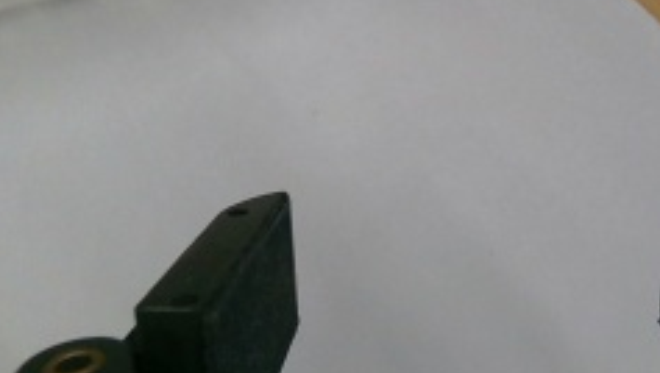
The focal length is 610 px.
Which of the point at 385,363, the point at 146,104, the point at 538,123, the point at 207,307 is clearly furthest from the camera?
the point at 538,123

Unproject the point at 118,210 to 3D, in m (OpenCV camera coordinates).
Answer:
(-0.068, 0.008, 0.213)

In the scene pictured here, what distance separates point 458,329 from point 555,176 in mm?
88

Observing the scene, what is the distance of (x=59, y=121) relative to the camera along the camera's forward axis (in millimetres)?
226

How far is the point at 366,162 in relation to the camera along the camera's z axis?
24.0 centimetres

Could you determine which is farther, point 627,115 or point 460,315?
point 627,115

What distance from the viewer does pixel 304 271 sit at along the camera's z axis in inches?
8.38

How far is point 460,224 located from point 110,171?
12.7 cm

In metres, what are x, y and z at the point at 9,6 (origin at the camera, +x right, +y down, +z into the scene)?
(-0.111, -0.064, 0.234)

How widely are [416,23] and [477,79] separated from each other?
4.0 cm

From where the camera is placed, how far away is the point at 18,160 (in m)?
0.216

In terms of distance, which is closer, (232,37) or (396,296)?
(396,296)

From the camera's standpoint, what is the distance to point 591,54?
0.985 ft

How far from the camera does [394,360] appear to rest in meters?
0.202

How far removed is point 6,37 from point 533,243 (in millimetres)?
211

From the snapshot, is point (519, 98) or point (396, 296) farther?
point (519, 98)

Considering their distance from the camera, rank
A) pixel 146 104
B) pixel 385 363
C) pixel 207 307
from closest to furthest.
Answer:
pixel 207 307 < pixel 385 363 < pixel 146 104

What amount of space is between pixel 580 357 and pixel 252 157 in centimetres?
14.4

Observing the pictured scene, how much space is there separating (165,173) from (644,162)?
0.693 feet

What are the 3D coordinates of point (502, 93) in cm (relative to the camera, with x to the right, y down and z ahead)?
(8.1, -4.4, 27.4)

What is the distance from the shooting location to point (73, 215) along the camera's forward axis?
210mm

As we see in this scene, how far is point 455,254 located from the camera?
0.226 m

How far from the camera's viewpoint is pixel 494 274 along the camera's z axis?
8.87 inches
